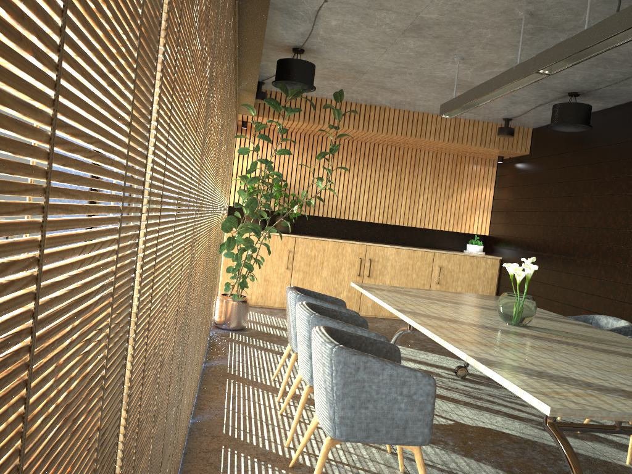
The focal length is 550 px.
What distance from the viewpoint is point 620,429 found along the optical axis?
10.0 ft

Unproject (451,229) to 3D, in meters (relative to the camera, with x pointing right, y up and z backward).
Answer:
(2.53, 0.14, -10.24)

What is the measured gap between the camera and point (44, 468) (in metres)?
0.61

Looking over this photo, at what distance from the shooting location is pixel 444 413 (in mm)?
4834

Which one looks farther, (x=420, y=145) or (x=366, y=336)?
(x=420, y=145)

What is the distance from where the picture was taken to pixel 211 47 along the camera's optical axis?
2236 mm

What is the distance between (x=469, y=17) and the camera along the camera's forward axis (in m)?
4.83

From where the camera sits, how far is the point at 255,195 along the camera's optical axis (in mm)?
9703

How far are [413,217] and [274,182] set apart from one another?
11.3 ft

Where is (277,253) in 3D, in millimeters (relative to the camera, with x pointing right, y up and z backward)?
(-648, -285, -9200)

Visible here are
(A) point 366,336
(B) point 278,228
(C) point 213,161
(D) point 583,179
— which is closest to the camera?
(C) point 213,161

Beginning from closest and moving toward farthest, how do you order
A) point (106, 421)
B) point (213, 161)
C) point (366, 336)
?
point (106, 421) < point (213, 161) < point (366, 336)

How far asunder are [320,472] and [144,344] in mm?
2006

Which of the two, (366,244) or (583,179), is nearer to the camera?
(583,179)

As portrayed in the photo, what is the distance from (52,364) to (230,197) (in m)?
9.17

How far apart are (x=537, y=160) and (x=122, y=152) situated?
9.07 meters

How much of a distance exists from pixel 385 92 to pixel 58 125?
771 centimetres

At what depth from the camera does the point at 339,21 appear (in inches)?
207

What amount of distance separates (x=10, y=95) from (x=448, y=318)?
407 centimetres

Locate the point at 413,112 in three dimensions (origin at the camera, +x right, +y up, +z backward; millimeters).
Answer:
(1592, 2034, -8906)

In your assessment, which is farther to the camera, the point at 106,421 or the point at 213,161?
the point at 213,161

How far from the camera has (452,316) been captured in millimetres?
4332

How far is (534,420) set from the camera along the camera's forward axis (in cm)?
491
